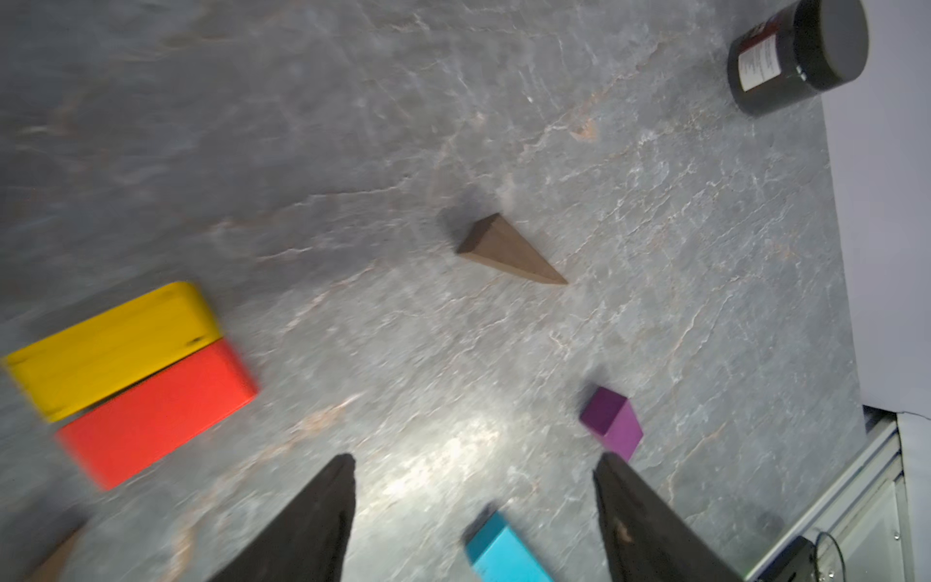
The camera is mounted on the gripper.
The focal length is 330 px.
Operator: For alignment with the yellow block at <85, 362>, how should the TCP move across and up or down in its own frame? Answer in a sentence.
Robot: Move 15.4 cm to the left and 0.4 cm up to align with the yellow block at <85, 362>.
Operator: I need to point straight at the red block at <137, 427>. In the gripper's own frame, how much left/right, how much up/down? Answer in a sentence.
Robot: It's 13.9 cm to the left and 2.3 cm down in the gripper's frame.
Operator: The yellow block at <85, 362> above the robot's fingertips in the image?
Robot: Yes.
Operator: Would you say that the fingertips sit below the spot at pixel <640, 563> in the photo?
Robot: No.
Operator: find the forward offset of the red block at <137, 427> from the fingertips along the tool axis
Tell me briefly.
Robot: About 3.5 cm.
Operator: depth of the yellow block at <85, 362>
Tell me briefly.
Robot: Approximately 13.0 cm.
